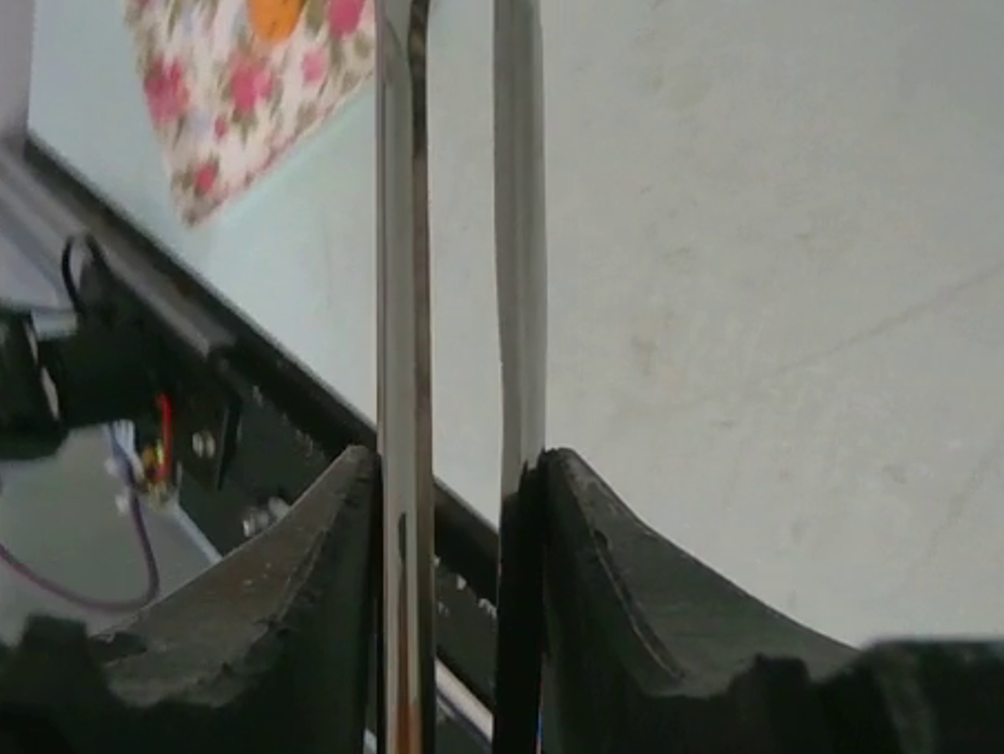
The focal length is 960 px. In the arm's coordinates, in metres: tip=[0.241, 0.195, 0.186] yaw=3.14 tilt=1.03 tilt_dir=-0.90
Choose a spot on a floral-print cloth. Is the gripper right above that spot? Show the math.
Floral-print cloth: at (242, 94)
Spot straight below the gripper: (922, 345)
Gap right in the image ≈ -0.342 m
Gap up in the image ≈ 0.099 m
Image right, in the arm's axes = (cos(yaw), sin(yaw)) = (cos(3.14), sin(3.14)) = (-1.000, 0.002)
Image up, in the arm's axes = (-sin(yaw), cos(yaw)) = (-0.002, -1.000)
Move = gap right × image right + gap up × image up = -0.342 × (-1.000, 0.002) + 0.099 × (-0.002, -1.000) = (0.342, -0.100) m
Goal = tip + move = (0.241, 0.195) + (0.342, -0.100) = (0.583, 0.095) m
Length of the move = √(0.342² + (-0.100)²) = 0.356 m
Lined up (within 0.02 m)? 0.356 ≥ 0.02, so no
